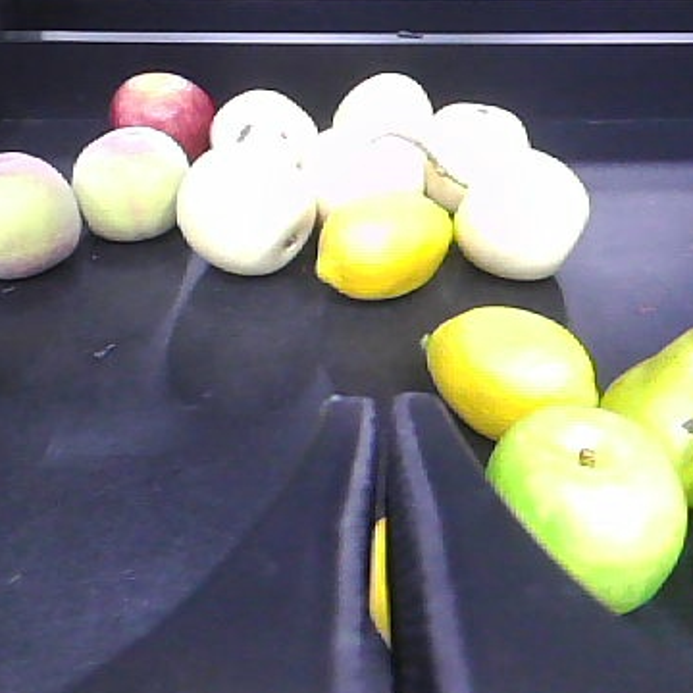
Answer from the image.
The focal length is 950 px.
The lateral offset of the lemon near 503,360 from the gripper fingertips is 0.063 metres right.
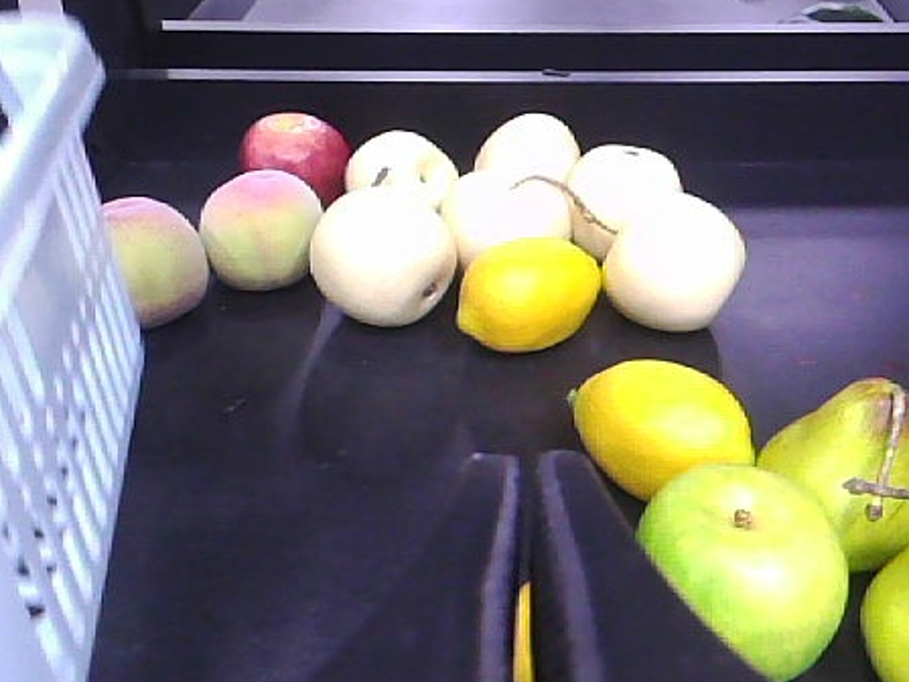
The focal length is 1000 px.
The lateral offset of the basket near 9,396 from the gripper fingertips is 0.137 metres left.
